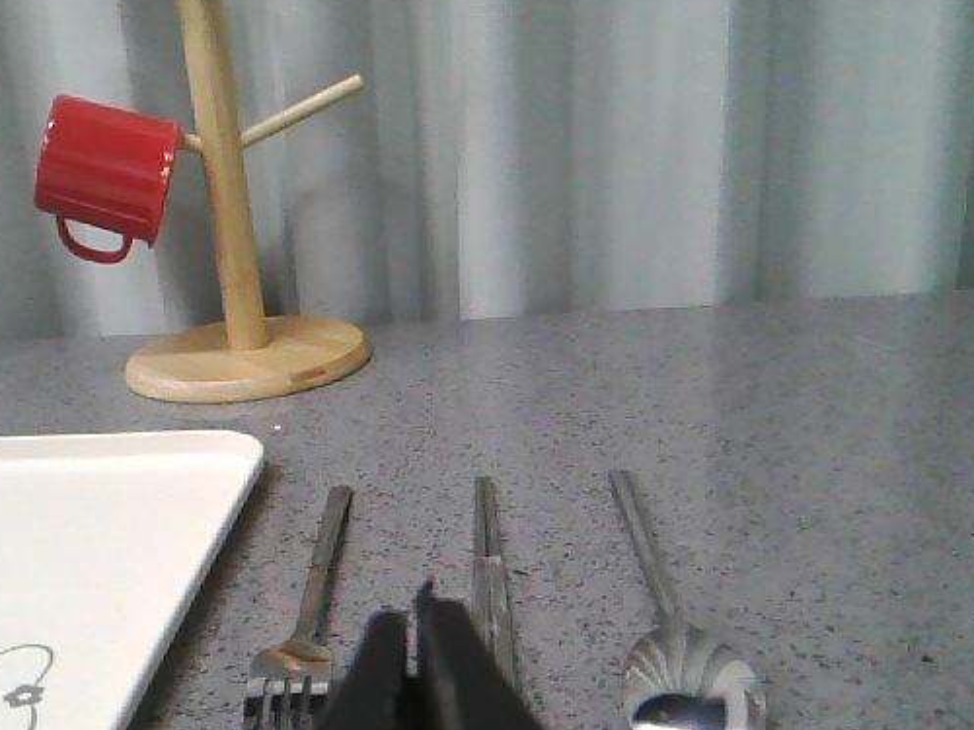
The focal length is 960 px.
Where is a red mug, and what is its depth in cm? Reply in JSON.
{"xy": [106, 156], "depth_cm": 50.8}
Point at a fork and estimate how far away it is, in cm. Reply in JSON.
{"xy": [293, 672], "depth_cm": 26.5}
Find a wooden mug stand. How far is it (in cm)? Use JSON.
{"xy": [248, 355], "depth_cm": 58.1}
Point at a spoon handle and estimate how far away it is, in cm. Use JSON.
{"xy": [665, 594], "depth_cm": 32.0}
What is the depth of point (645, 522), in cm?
36.9
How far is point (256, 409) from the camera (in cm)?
52.2
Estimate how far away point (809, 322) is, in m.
0.606
